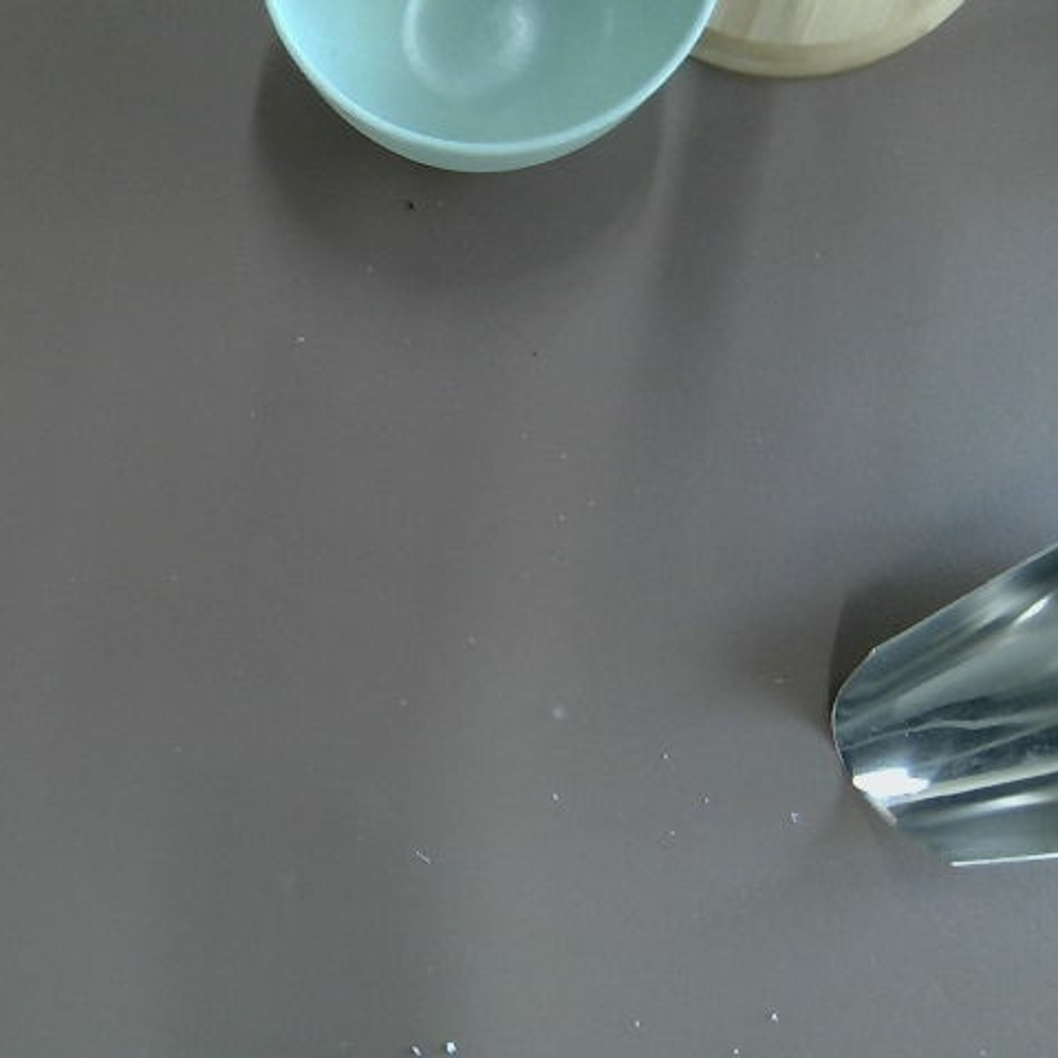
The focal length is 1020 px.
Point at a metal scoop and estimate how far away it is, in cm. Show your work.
Pixel: (968, 717)
Opposite edges: (964, 596), (964, 865)
Size in pixels = 865 - 596 = 269 px
Actual size ~ 8.5 cm
Distance from the camera = focal length * actual size / size in pixels = 1020 * 8.5 / 269 = 32.2 cm
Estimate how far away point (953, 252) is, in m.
0.33
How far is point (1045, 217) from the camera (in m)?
0.33
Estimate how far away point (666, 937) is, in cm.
32.7
